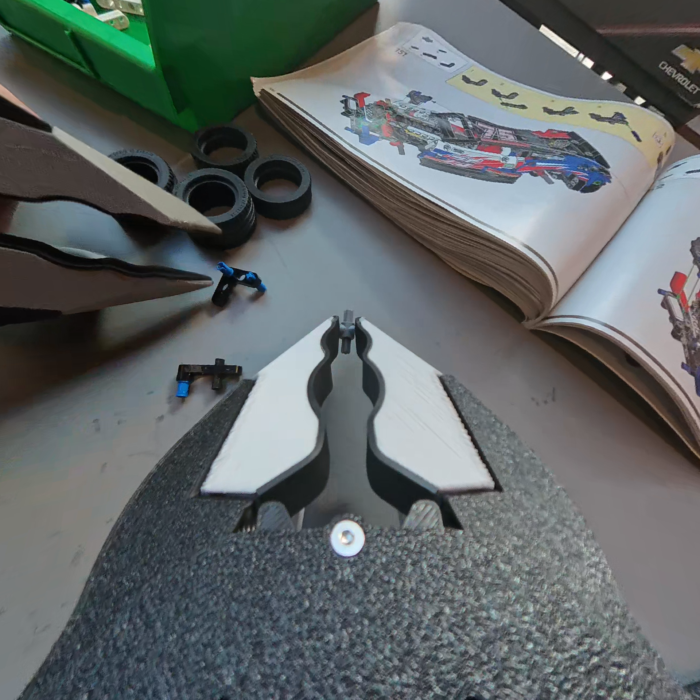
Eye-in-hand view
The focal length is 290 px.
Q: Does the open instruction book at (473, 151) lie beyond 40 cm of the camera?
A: no
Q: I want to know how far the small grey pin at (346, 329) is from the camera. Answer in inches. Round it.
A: 6
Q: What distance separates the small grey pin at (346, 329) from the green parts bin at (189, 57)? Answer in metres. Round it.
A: 0.18
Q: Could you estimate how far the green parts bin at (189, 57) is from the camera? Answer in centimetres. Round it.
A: 17
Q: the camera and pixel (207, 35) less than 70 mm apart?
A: no
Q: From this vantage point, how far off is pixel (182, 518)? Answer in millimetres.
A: 58
